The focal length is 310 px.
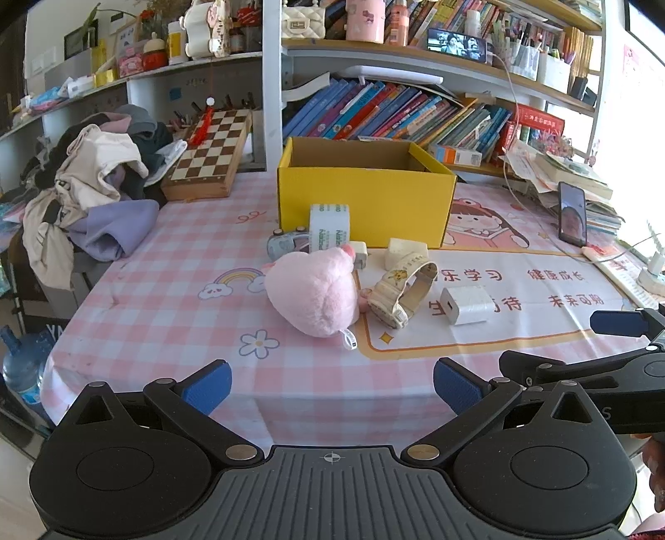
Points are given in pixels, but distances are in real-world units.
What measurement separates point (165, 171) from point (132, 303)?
35.8 centimetres

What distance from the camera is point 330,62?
2.463 feet

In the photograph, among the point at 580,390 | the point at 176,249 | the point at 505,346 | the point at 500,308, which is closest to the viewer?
the point at 580,390

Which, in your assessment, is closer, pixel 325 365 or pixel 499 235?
pixel 325 365

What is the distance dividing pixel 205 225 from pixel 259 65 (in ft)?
2.107

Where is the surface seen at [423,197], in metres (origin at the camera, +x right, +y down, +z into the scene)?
(0.121, -0.119, 0.392)

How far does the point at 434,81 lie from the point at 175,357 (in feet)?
2.399

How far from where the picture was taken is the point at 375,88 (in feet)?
2.166

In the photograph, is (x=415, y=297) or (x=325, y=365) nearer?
(x=325, y=365)

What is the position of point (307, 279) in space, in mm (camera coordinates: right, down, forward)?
(-22, -6, 264)

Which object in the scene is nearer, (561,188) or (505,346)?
(505,346)

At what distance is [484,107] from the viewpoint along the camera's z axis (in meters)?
0.712

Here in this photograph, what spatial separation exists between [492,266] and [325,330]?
0.290 metres

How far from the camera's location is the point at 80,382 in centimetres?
24.1

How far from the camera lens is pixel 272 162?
0.693m

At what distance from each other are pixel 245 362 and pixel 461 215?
0.482 meters

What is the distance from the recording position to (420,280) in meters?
0.334

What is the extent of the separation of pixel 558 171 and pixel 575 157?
304 mm

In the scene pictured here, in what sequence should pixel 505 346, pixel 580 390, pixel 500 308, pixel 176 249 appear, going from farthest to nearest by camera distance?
pixel 176 249
pixel 500 308
pixel 505 346
pixel 580 390

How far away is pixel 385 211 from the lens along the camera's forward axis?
40.3 cm

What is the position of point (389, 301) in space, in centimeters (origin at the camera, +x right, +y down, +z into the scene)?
(5.1, 1.4, 28.1)

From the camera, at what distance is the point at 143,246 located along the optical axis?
427 millimetres

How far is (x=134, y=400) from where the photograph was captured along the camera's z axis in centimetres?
8.0
